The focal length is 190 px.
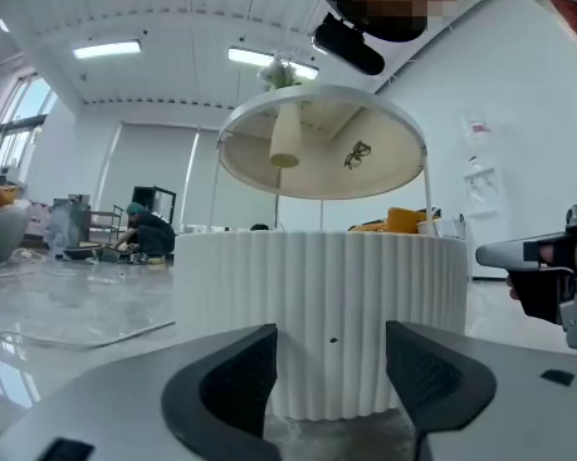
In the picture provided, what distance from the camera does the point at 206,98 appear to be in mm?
3001

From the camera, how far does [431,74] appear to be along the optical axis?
1.361m

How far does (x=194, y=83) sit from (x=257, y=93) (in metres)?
1.061

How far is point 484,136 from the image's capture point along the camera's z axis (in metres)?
0.790

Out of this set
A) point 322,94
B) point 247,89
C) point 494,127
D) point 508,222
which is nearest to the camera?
point 322,94

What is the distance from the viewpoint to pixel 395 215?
1214mm

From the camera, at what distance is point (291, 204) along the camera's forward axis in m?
3.570

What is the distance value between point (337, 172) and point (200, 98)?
3.709 metres

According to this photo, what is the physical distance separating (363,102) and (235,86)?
11.192 ft

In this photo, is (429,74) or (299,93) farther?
(429,74)

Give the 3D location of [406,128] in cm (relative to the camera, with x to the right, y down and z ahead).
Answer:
(21.3, -19.6, 28.4)

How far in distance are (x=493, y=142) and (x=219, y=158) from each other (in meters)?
1.653

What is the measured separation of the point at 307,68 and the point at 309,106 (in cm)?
245.5

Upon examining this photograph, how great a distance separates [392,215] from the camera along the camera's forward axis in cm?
122.1

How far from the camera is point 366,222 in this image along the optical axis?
2477mm

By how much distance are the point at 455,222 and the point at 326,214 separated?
9.408ft

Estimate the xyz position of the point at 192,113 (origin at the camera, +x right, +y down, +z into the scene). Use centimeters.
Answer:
(-186.7, -213.4, 319.2)

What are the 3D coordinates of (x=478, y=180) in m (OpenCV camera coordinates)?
(1.227, -0.346, 0.836)

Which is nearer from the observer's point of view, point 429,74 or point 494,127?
point 494,127

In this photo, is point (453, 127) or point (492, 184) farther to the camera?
point (453, 127)

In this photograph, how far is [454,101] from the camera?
1158mm

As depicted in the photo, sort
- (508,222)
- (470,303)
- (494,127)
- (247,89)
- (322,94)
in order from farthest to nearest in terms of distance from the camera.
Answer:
1. (247,89)
2. (494,127)
3. (508,222)
4. (470,303)
5. (322,94)

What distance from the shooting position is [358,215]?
267.7 cm
